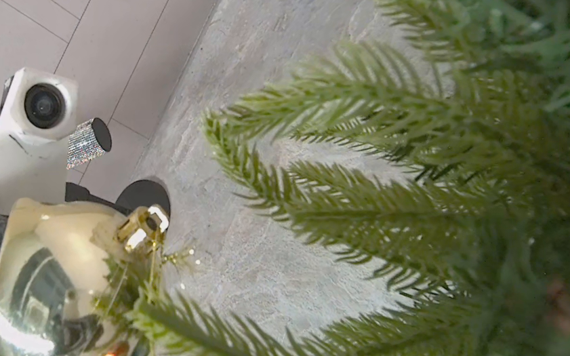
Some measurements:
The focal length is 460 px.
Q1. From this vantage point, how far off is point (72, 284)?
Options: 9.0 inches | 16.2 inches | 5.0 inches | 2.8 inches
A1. 5.0 inches

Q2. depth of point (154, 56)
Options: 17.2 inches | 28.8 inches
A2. 28.8 inches

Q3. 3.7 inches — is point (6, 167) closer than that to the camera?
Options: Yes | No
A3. No

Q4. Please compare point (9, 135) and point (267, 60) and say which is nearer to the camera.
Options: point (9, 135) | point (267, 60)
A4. point (9, 135)

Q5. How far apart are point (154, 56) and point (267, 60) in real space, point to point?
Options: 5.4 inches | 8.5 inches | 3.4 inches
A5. 8.5 inches

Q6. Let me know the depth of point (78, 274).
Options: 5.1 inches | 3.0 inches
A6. 5.1 inches

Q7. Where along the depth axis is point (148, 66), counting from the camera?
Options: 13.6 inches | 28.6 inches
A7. 28.6 inches

